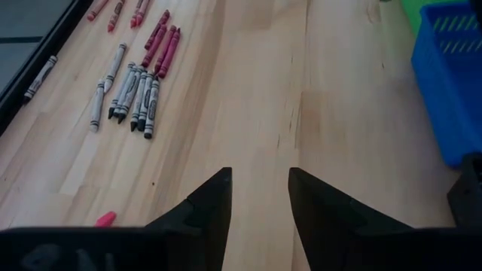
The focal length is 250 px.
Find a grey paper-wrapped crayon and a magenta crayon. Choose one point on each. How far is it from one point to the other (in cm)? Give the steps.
Grey paper-wrapped crayon: at (47, 68), depth ≈ 36.7 cm
Magenta crayon: at (173, 29), depth ≈ 35.9 cm
Offset across the image ≈ 20.1 cm
Depth offset = 36.7 − 35.9 = 0.8 cm
Distance = √(offset across the image² + depth offset²) = √(20.1² + 0.8²) = 20.1 cm
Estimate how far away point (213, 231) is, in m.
0.065
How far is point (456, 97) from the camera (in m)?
0.177
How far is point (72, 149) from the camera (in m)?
0.289
